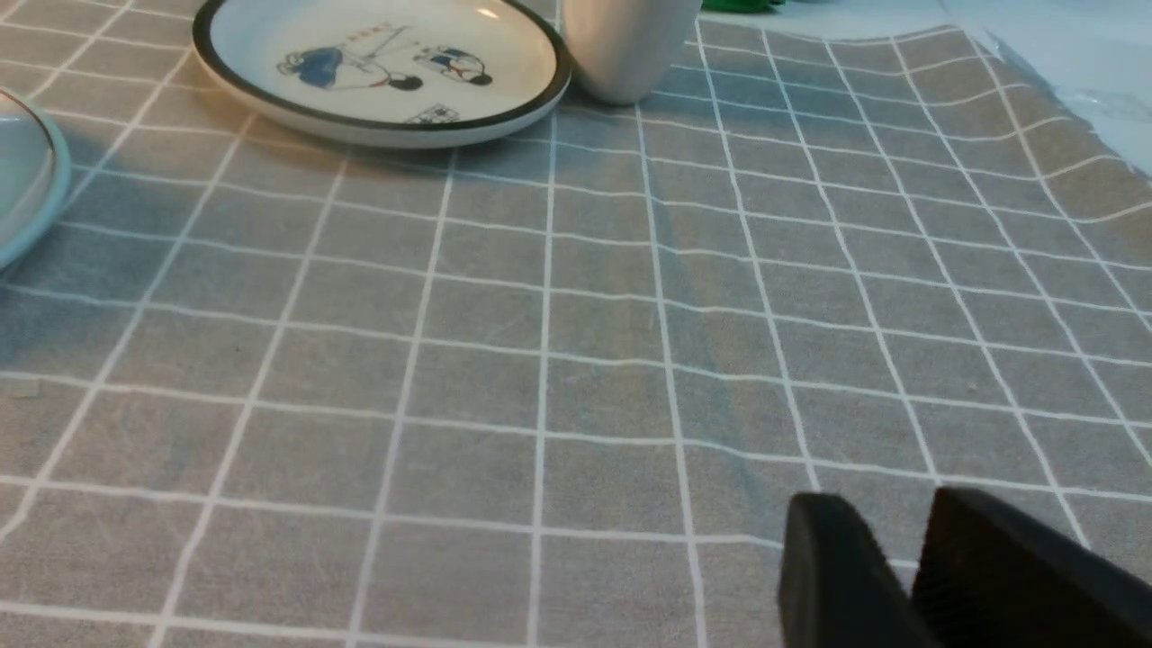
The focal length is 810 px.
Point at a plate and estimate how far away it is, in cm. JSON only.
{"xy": [378, 73], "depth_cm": 43.5}
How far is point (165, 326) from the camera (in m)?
0.290
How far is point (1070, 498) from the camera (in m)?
0.304
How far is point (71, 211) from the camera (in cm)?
32.4
